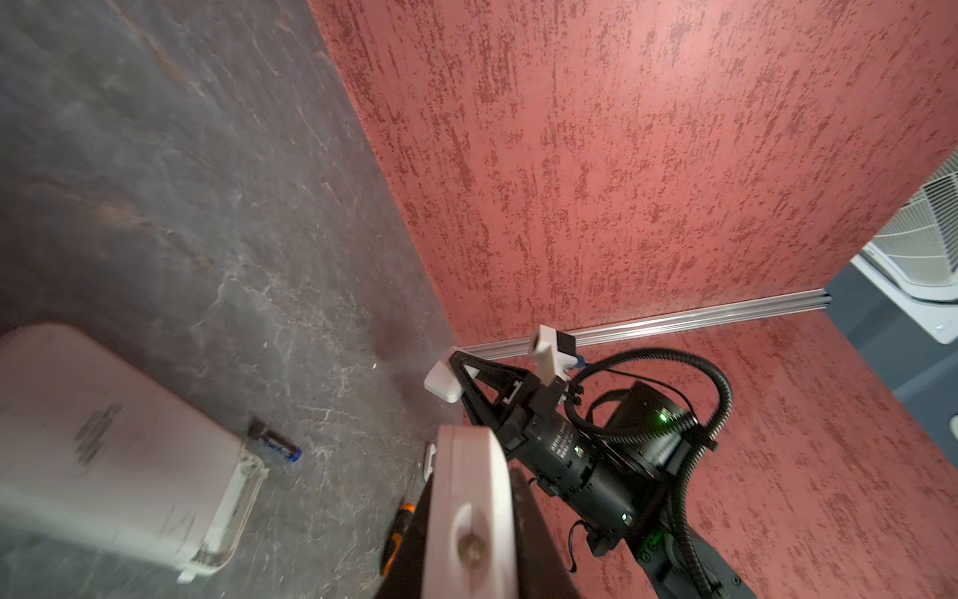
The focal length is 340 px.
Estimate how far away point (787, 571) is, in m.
0.590
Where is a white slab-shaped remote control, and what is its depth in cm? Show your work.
Location: (467, 512)
Edges: (429, 512), (513, 512)
Size in the image = 513 - 429 = 84 px
Real size ≈ 1.7 cm
Depth = focal length * real size / size in the image = 340 * 1.7 / 84 = 6.9 cm
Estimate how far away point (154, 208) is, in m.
0.180
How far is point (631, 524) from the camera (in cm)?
27.5
